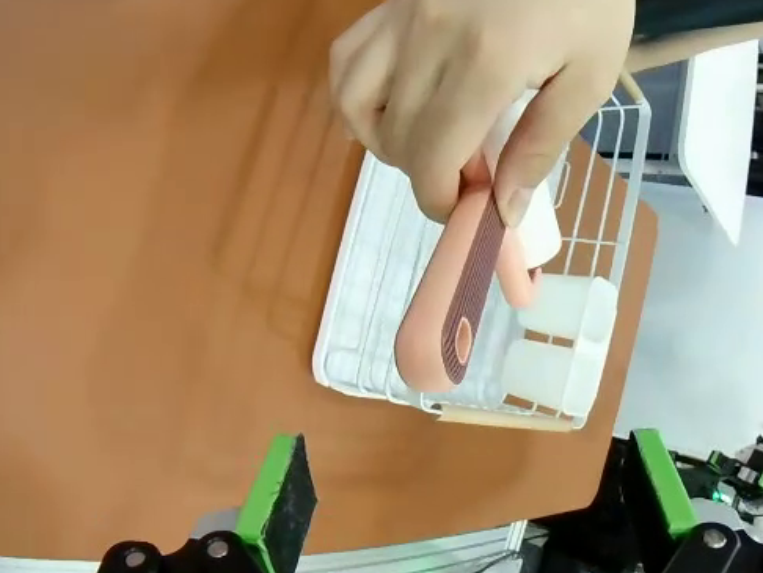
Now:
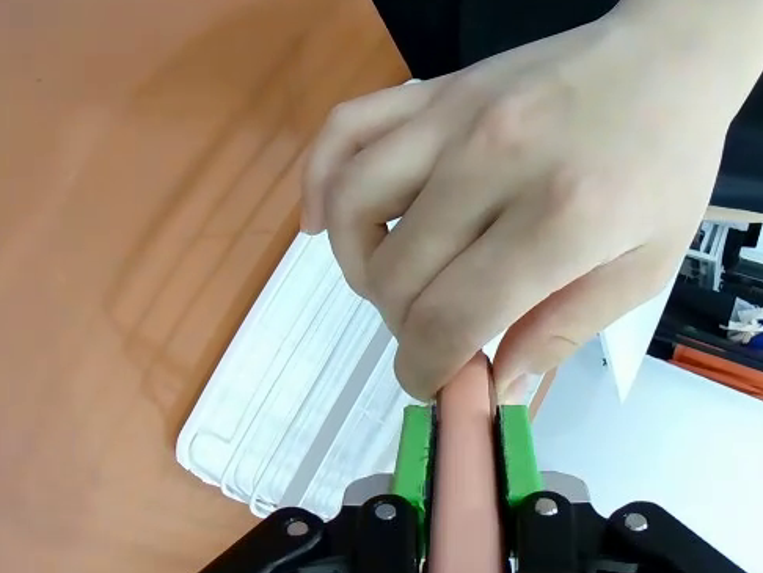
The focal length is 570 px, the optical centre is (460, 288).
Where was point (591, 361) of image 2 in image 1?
[692, 214]
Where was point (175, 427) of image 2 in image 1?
[307, 352]
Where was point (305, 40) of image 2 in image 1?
out of view
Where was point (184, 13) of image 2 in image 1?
[201, 8]
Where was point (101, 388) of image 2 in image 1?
[233, 335]
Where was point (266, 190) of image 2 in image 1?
[325, 128]
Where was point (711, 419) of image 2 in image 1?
out of view
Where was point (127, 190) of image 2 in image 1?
[206, 164]
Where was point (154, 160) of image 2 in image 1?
[220, 133]
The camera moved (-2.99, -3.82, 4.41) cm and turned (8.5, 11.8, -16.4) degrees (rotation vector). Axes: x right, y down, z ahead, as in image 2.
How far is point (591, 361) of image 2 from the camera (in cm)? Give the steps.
In image 1: (692, 214)
Lens distortion: too large to triangulate
Depth by eye ≈ 185.7 cm
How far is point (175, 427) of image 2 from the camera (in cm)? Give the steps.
In image 1: (307, 352)
Lens distortion: too large to triangulate
Depth by eye ≈ 40.8 cm
